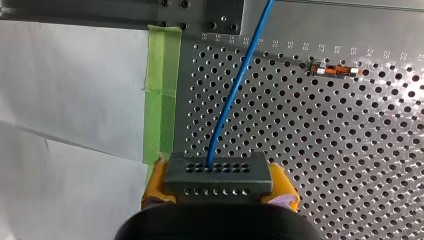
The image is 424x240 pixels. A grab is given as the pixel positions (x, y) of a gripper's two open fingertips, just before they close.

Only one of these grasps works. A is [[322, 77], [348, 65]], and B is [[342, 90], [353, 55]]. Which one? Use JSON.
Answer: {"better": "B", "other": "too_narrow"}

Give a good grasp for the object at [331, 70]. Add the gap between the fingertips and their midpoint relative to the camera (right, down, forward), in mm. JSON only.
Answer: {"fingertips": [[332, 84], [337, 57]], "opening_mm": 34, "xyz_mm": [159, -75, 394]}

